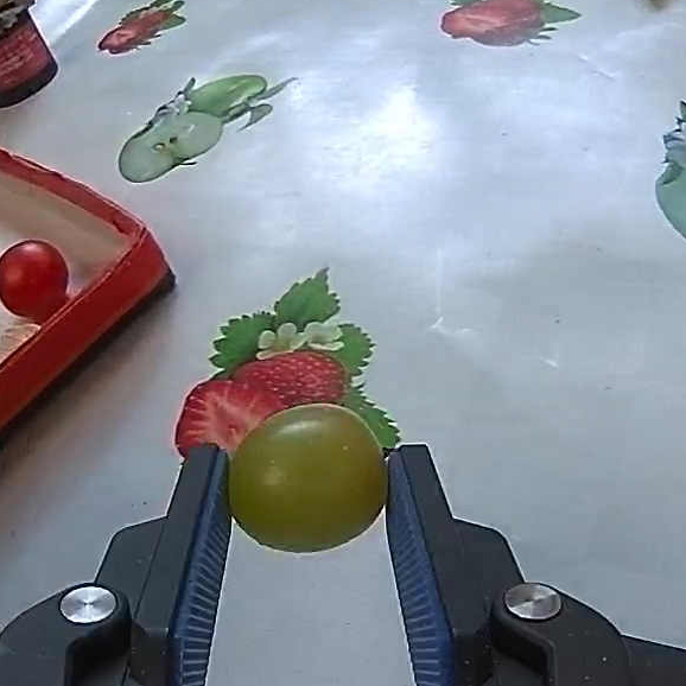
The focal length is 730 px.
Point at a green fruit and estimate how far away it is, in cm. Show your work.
Pixel: (306, 475)
Endpoints: (307, 404), (307, 551)
Size in the image = 551 - 404 = 147 px
Physical size: about 2.5 cm
Depth = focal length * physical size / size in the image = 730 * 2.5 / 147 = 12.4 cm
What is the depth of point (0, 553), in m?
0.22
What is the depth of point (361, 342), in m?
0.24
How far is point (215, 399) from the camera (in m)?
0.24
